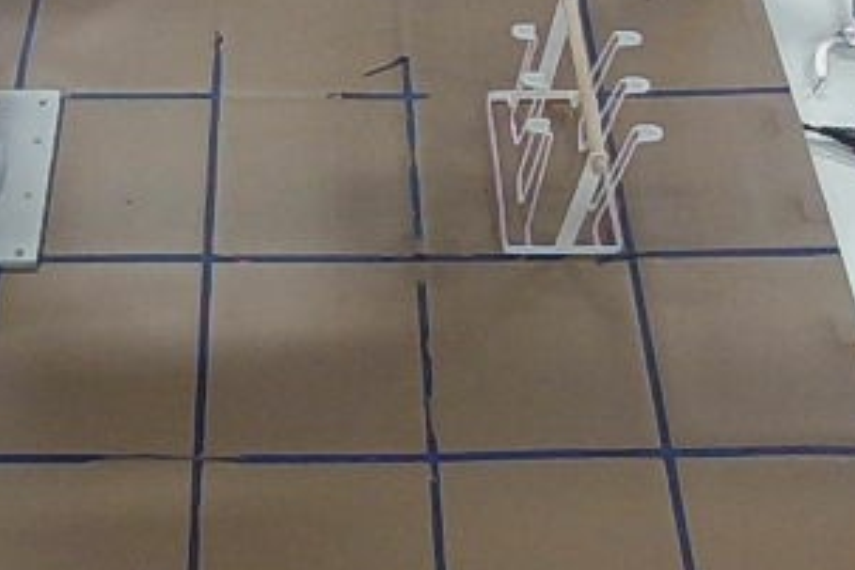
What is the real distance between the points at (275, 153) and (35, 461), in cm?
46.1
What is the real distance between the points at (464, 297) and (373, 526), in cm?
28.1
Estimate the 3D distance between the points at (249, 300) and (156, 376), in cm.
13.4
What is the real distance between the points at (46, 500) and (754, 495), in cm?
70.5
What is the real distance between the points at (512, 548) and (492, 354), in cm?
21.2
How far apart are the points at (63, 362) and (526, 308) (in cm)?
50.7
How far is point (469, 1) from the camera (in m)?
1.371
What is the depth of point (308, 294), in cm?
115.7
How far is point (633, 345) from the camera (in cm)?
112.0
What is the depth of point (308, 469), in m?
1.054
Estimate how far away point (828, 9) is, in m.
1.462
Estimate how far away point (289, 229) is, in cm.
119.7
